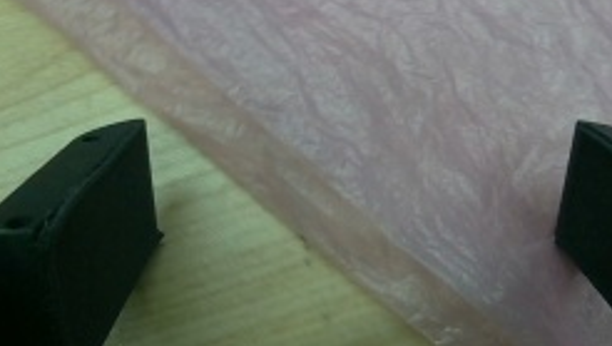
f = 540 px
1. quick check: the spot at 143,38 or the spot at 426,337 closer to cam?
The spot at 426,337
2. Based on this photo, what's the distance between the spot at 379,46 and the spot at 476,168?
1.3 inches
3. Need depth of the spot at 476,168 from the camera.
4.2 inches
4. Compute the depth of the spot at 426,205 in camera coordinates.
4.1 inches
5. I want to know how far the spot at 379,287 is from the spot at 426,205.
0.7 inches
